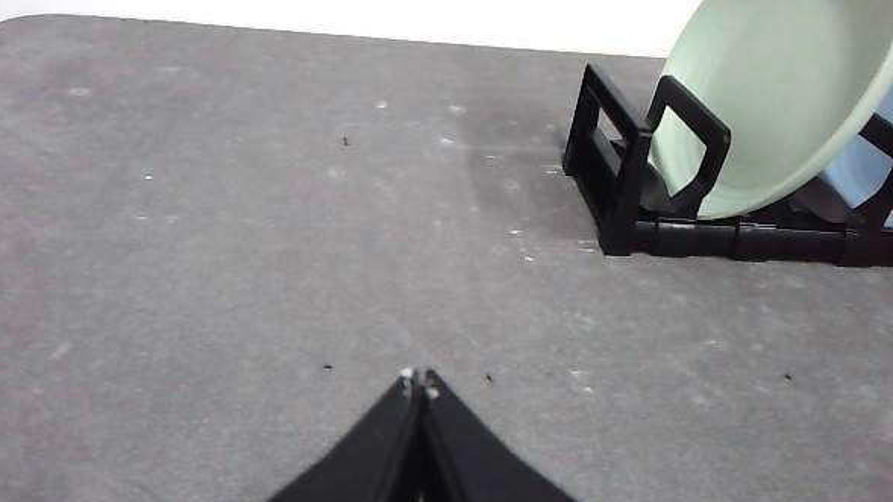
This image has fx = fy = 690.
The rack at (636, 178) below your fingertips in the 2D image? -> No.
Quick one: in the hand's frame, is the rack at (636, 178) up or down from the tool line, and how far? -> Move 29 mm down.
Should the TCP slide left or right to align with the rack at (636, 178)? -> The rack at (636, 178)? right.
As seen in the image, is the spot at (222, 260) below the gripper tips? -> No.
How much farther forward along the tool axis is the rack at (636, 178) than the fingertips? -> It's 289 mm.
